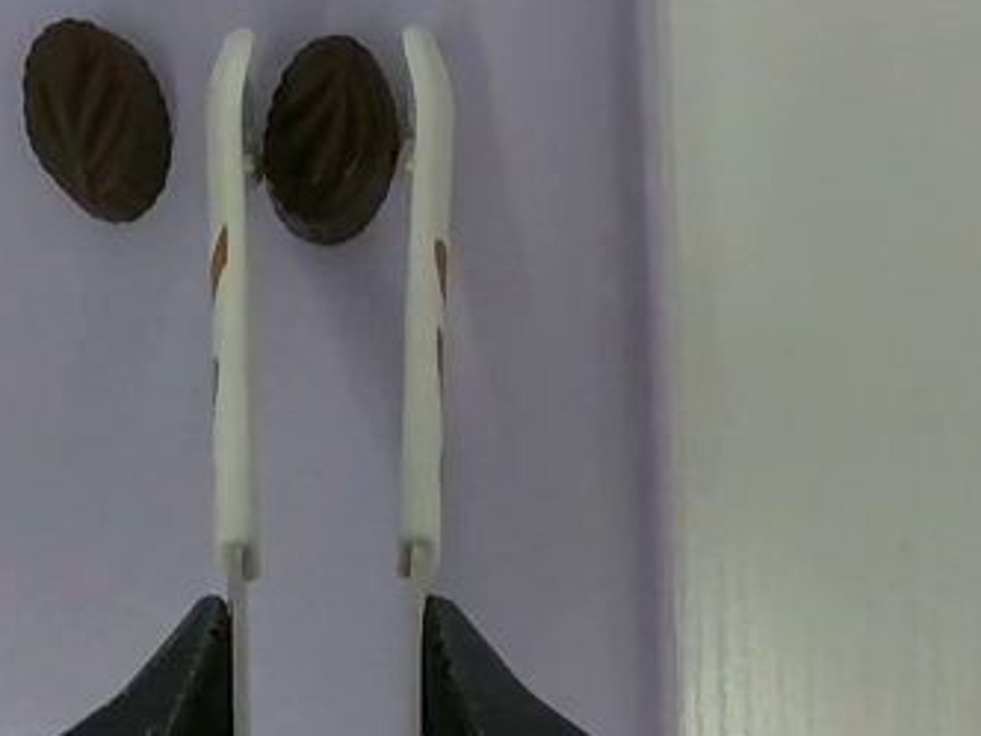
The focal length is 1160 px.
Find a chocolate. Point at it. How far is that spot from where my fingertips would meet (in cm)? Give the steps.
Where the fingertips would meet: at (325, 622), depth ≈ 14.9 cm
Chocolate: at (329, 137), depth ≈ 19.4 cm
Ahead = object depth - fingertip depth = 19.4 - 14.9 = 4.5 cm
Right of the fingertips ≈ 0.0 cm
Down from the fingertips ≈ -7.5 cm
Distance = √(ahead² + right² + down²) = √(4.5² + 0.0² + (-7.5)²) = 8.7 cm
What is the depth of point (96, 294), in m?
0.221
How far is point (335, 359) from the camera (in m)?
0.217
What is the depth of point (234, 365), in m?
0.217
